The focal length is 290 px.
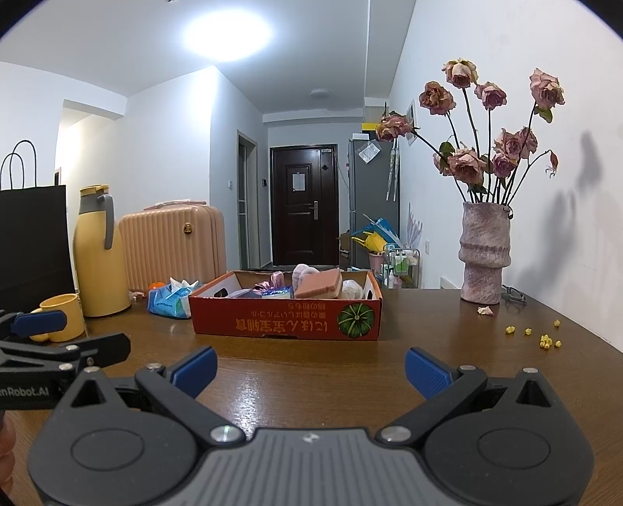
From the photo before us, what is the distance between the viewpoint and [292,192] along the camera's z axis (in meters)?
4.857

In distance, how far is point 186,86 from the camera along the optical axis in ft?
8.264

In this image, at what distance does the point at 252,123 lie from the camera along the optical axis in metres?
3.873

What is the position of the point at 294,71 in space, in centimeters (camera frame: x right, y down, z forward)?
(-21.6, -253.0, 281.9)

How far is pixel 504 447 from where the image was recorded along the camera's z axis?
0.044 m

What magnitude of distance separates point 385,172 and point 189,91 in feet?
7.937

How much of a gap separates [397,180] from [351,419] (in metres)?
3.100

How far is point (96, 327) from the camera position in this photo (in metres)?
0.495

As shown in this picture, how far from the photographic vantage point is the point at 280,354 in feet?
1.386

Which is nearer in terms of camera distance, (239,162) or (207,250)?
(207,250)

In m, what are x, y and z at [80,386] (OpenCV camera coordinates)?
(-0.069, 0.031, 0.061)

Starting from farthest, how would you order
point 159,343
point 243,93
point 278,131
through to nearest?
point 278,131 > point 243,93 > point 159,343

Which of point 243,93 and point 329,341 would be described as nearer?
point 329,341

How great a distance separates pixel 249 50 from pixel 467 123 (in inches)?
97.15

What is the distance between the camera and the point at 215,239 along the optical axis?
0.736m

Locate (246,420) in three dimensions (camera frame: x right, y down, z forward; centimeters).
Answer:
(-6.9, 14.6, 27.4)

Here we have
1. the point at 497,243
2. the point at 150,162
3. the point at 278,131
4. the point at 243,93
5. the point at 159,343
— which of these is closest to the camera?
the point at 159,343

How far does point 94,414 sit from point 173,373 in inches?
1.71

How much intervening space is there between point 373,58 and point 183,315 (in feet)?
9.866

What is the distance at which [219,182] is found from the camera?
9.844ft

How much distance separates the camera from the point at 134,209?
2.902 meters

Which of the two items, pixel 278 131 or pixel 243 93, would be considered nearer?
pixel 243 93

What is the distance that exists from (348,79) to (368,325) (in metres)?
3.721
